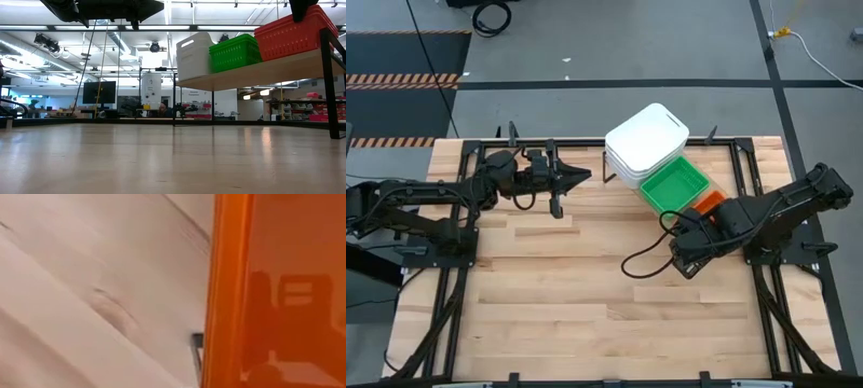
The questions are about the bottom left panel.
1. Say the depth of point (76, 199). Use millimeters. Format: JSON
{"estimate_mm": 294}
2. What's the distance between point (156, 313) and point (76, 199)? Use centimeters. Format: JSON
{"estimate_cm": 9.4}
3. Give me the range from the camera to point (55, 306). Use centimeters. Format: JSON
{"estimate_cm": 30.4}
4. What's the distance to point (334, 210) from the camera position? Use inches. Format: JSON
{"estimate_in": 7.2}
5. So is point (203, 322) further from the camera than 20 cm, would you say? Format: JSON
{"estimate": true}
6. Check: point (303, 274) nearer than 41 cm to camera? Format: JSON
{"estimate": true}
